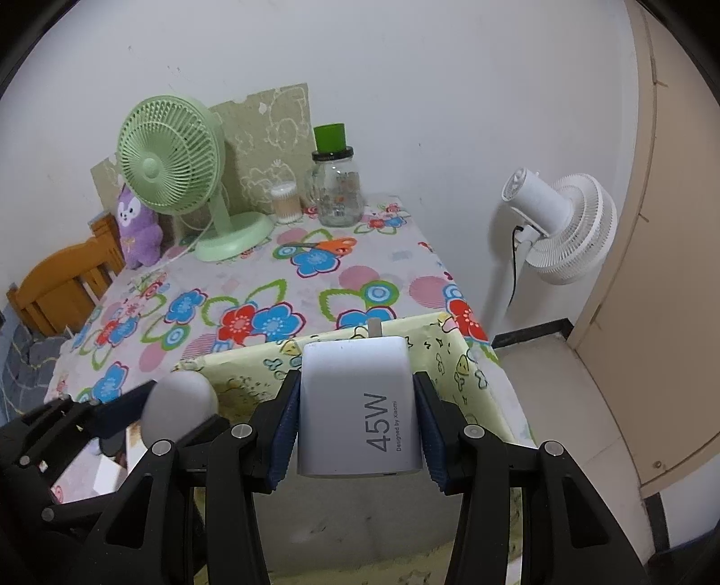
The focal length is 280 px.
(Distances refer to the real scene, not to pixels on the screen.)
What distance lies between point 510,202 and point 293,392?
1.921 feet

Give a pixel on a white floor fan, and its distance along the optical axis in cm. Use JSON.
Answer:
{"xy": [556, 224], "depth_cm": 46.6}

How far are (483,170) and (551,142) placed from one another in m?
0.24

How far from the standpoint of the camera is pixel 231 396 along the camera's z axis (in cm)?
18.4

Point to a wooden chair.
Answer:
(59, 278)

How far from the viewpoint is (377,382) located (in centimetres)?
10.3

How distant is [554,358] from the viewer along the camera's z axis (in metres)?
1.03

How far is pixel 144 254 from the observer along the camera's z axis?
0.47m

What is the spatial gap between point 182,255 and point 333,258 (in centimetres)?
34.8

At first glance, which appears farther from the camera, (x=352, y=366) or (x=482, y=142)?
(x=482, y=142)

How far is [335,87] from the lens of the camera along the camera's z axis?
1.391 feet

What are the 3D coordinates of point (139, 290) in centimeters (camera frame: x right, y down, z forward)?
(-43.6, -3.7, 42.9)

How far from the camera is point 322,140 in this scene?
1.281ft

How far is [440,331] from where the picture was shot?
0.17 m

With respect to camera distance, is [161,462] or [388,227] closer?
[161,462]

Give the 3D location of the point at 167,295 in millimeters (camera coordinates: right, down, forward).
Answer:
(-327, -21, 397)

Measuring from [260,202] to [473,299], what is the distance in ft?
2.29

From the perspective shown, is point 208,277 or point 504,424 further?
point 208,277

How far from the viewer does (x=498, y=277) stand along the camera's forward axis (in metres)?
0.80
